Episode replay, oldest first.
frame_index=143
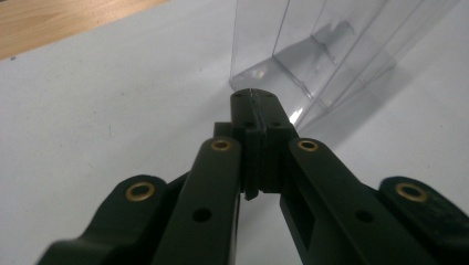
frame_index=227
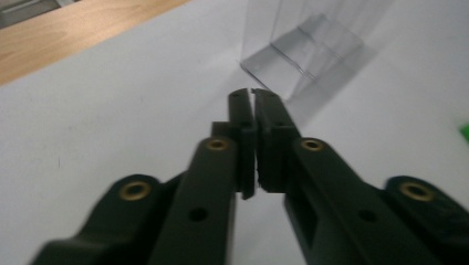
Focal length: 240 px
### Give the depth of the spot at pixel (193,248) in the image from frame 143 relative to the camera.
0.047 metres or so.

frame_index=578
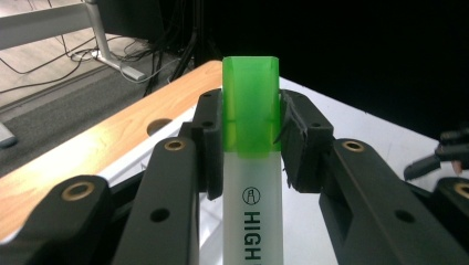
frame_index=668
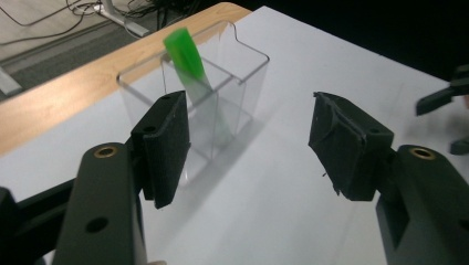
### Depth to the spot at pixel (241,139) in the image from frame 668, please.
Depth: 0.273 metres.

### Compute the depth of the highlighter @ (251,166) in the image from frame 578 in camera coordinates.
Estimated at 0.089 metres.

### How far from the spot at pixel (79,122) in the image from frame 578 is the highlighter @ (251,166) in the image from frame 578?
roughly 1.507 metres

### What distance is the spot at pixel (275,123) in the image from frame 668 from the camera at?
It's 0.295 metres away.

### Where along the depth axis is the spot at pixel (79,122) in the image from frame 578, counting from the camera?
1.320 metres or so.

